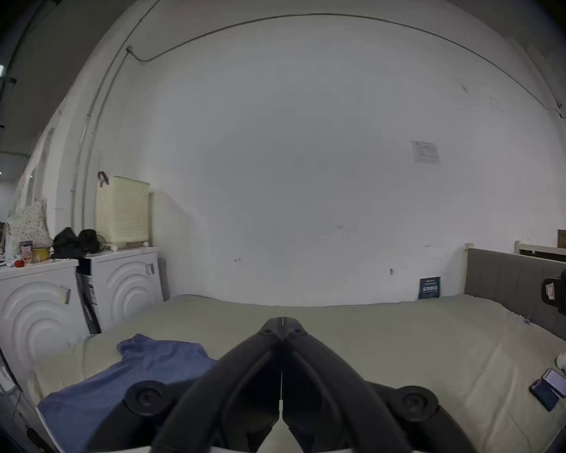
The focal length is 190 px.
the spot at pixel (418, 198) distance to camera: 104.0 cm
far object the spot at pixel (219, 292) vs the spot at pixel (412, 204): the spot at pixel (219, 292)
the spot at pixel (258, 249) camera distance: 118.9 cm
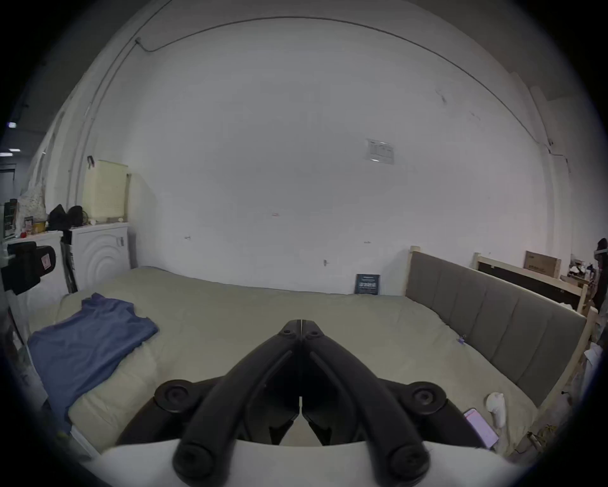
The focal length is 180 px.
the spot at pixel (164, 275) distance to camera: 100.9 cm
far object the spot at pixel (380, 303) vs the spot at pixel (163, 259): the spot at pixel (163, 259)
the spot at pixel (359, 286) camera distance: 116.8 cm
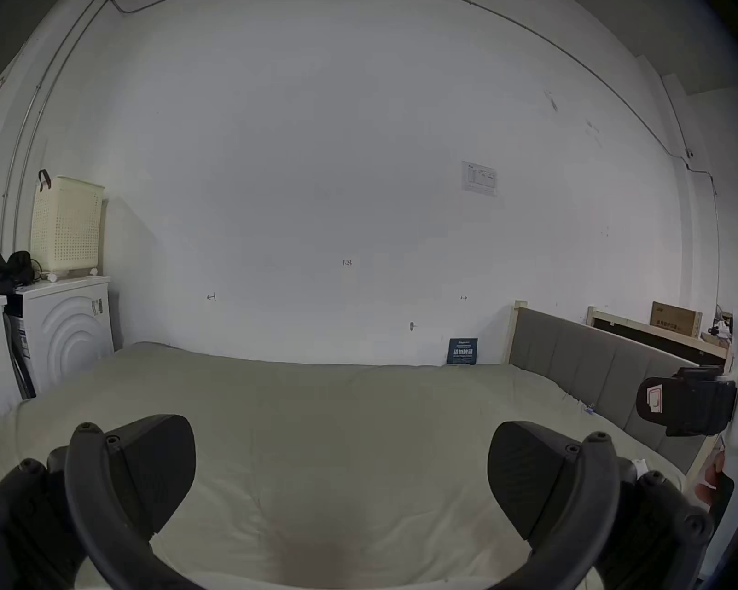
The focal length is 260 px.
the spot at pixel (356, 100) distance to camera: 107.6 cm
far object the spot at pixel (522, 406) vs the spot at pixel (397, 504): the spot at pixel (522, 406)
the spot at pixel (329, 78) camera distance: 103.5 cm
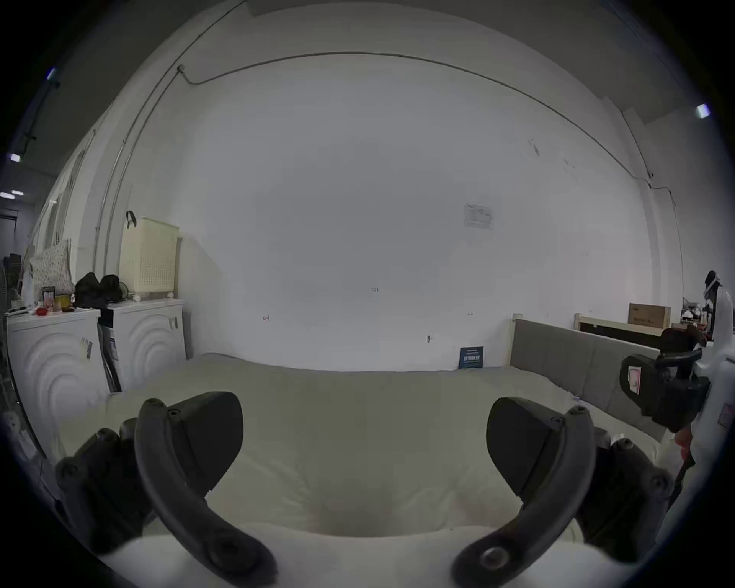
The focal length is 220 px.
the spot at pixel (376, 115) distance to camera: 118.8 cm
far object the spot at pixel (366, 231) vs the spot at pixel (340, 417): the spot at pixel (366, 231)
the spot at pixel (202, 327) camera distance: 118.9 cm
